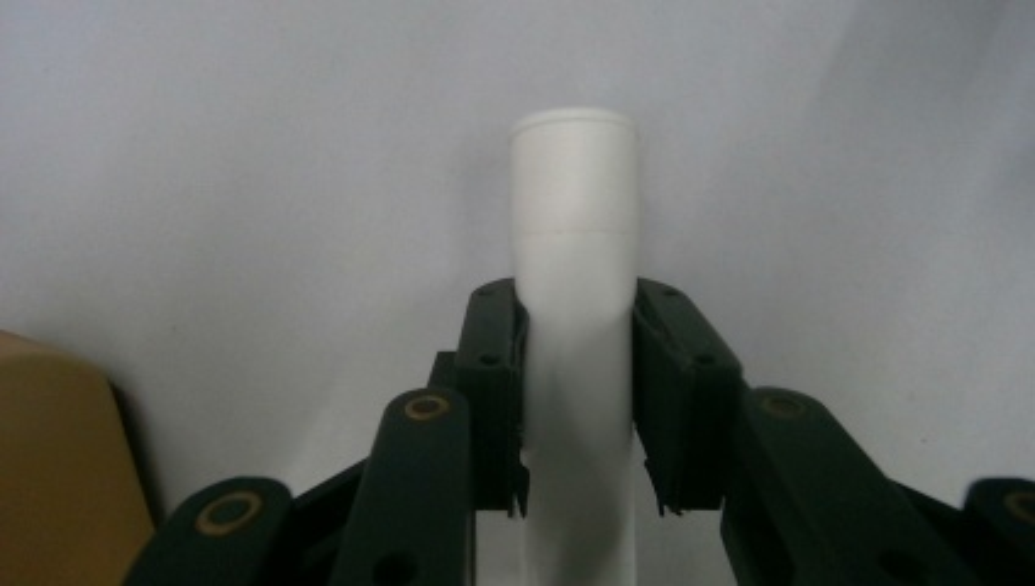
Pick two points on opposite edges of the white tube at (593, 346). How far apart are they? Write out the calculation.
Actual span ≈ 1.6 cm
Opposite edges: (528, 346), (631, 346)
Span in pixels = 631 - 528 = 103 px
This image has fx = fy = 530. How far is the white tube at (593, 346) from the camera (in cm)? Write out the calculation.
Distance from the camera = focal length * actual span / span in pixels = 530 * 1.6 / 103 = 8.2 cm
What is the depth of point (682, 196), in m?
0.115
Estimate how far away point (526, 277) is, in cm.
8.3
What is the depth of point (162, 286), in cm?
11.6
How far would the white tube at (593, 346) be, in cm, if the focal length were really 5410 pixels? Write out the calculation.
Distance from the camera = focal length * actual span / span in pixels = 5410 * 1.6 / 103 = 84.0 cm
